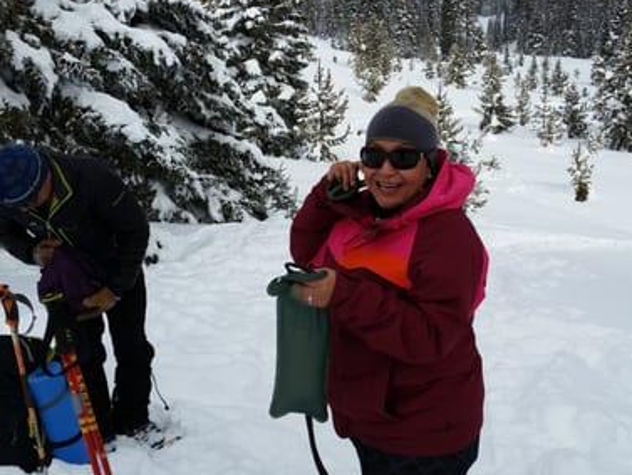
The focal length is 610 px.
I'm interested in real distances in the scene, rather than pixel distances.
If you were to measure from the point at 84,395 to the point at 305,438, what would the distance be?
1.89 m

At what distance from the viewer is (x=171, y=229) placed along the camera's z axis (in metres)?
10.6

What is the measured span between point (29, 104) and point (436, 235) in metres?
7.14

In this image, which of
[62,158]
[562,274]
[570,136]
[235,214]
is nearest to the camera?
[62,158]

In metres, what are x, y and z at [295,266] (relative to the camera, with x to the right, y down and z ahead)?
(-0.07, 0.10, 2.16)

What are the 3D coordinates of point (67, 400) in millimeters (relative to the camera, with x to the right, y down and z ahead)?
(-1549, 1019, 3960)

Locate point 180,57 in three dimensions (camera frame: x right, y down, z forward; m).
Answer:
(-2.27, -3.02, 10.47)

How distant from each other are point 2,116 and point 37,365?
4410 mm

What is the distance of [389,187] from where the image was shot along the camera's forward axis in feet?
7.07

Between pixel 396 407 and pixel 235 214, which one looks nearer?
pixel 396 407

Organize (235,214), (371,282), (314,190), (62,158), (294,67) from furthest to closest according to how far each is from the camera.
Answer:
(294,67), (235,214), (62,158), (314,190), (371,282)

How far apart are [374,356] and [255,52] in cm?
1980

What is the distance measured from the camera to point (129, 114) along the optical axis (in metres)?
8.28

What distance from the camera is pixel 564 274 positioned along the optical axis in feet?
32.8

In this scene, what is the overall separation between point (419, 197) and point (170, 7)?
379 inches

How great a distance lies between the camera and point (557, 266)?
1057cm

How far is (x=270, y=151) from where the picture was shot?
18.6m

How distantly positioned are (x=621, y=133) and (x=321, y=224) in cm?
4571

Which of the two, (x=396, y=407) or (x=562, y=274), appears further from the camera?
(x=562, y=274)

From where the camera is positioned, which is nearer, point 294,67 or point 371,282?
point 371,282

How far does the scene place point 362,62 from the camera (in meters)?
60.2

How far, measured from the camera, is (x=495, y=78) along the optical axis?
4421 centimetres

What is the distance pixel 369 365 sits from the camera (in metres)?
2.18
